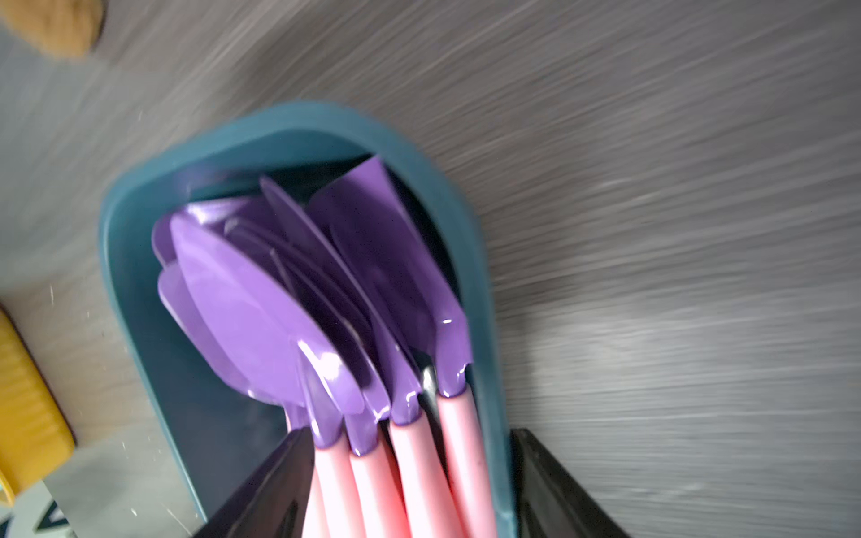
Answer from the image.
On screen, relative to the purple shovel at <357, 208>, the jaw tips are lower.
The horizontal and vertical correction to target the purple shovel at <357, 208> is 2.1 cm to the left and 5.9 cm up.
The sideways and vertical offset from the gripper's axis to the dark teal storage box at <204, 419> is 10.5 cm to the left and 4.1 cm down.
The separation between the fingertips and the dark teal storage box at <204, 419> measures 12.0 cm.
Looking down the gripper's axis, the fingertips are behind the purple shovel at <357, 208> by 4.2 cm.
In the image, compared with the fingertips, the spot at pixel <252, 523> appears lower.
